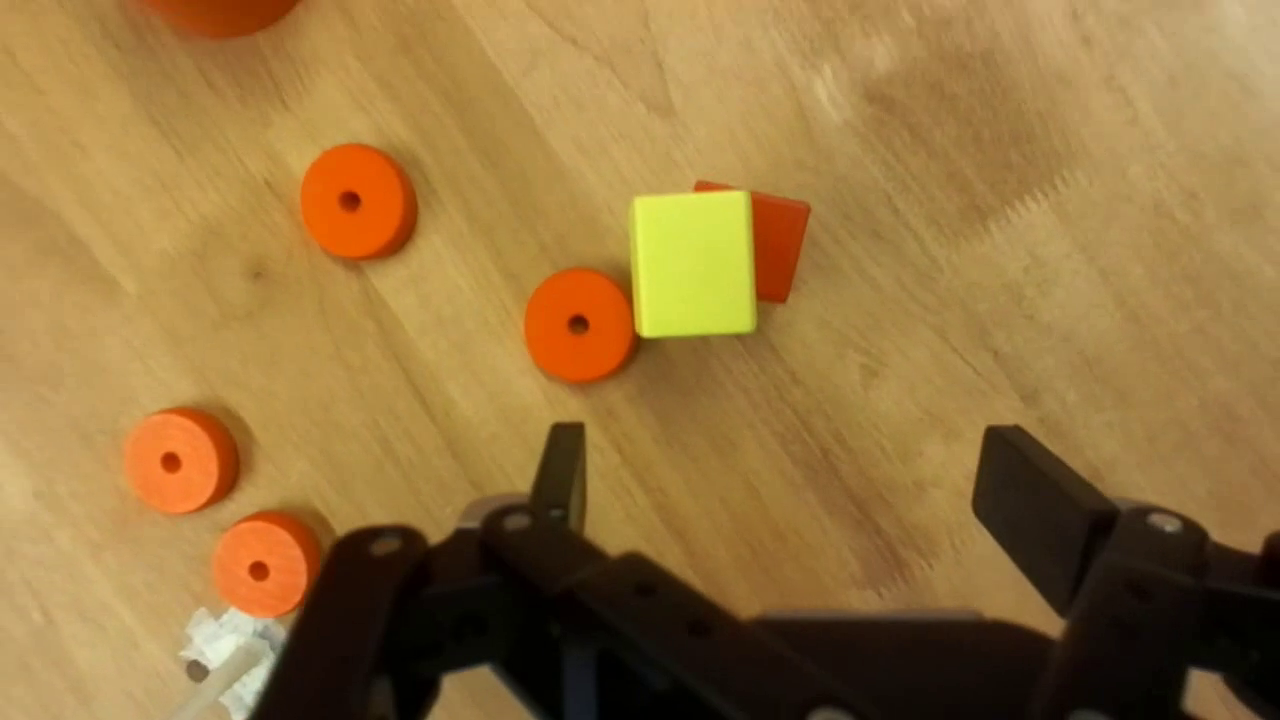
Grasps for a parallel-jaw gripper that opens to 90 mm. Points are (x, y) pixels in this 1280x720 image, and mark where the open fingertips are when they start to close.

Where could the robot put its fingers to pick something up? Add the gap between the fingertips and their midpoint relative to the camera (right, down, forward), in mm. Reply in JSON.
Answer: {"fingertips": [[211, 613], [328, 494]], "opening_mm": 66, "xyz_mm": [-134, 69, 263]}

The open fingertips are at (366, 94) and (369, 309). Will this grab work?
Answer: Yes

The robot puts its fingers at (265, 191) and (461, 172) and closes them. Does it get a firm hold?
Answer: Yes

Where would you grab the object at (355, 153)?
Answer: [[353, 290], [377, 113]]

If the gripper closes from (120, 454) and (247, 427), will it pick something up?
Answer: Yes

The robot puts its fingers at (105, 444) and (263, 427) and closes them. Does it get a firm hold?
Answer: Yes

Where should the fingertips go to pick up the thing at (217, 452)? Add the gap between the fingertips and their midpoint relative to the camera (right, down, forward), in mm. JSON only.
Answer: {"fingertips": [[156, 513], [220, 400]], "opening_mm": 50, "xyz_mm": [-162, 34, 262]}

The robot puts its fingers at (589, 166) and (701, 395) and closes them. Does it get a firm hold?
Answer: Yes

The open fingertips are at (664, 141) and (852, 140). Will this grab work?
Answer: No

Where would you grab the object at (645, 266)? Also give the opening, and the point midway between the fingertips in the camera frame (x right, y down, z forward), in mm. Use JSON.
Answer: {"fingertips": [[609, 270], [788, 262]], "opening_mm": 50, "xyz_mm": [16, -27, 204]}

